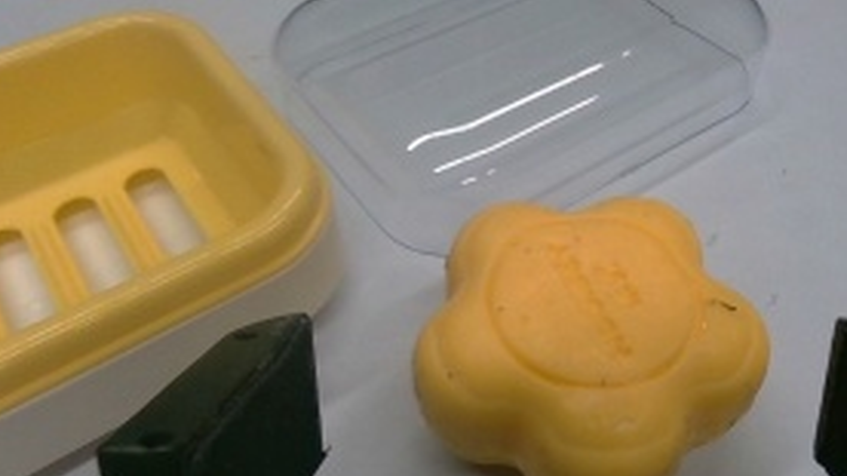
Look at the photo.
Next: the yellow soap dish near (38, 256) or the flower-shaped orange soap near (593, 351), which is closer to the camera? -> The flower-shaped orange soap.
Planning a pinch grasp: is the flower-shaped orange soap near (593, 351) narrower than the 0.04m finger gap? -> No.
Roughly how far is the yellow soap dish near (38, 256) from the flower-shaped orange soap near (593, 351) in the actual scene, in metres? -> Around 0.133m.
